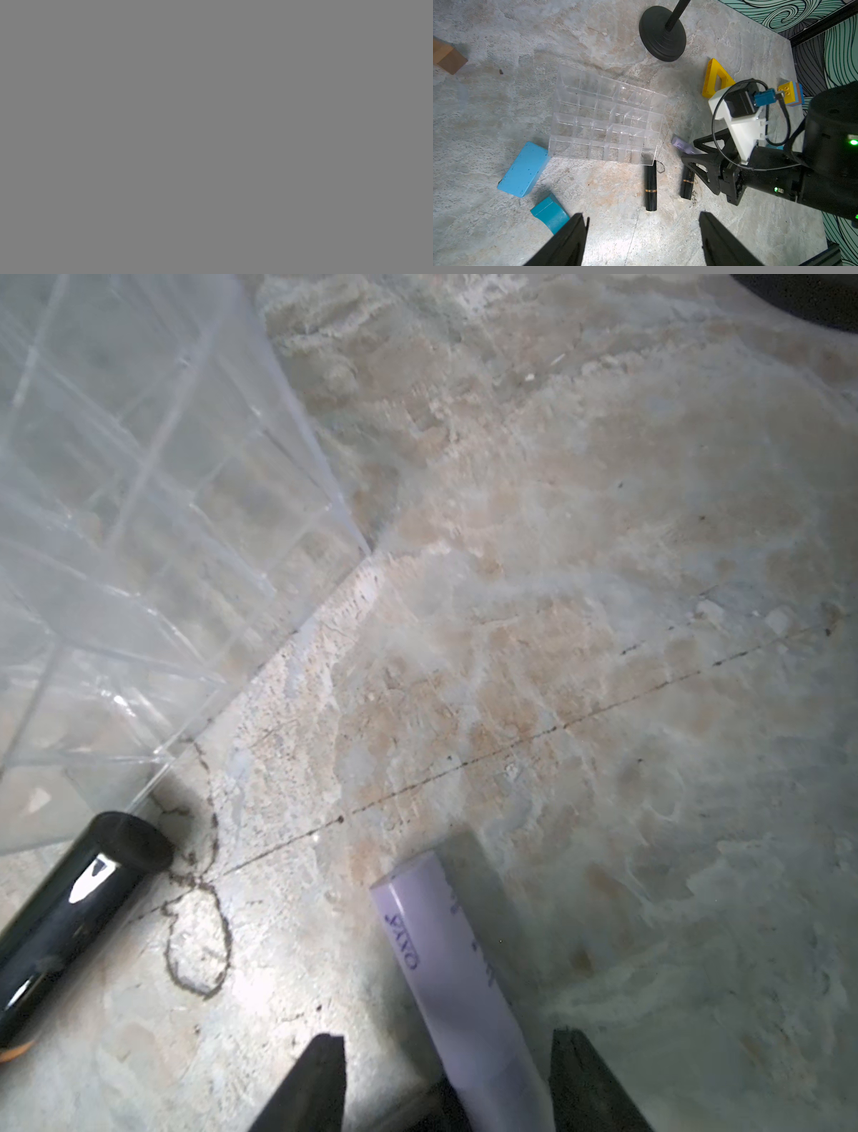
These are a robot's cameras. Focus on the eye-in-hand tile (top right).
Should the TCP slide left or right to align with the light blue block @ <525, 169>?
Looks like left.
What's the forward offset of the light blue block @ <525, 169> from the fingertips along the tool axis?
7.9 cm or so.
